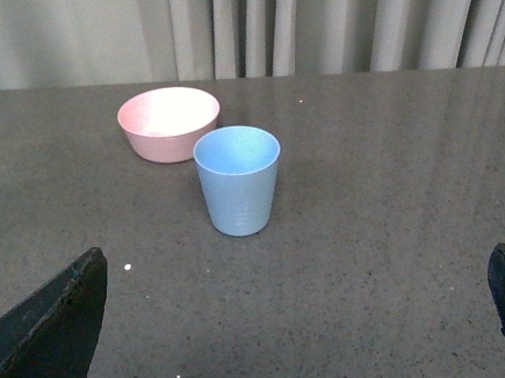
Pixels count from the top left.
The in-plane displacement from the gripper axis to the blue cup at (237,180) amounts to 1 inch left and 6 inches down.
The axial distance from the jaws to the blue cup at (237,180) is 10 inches.
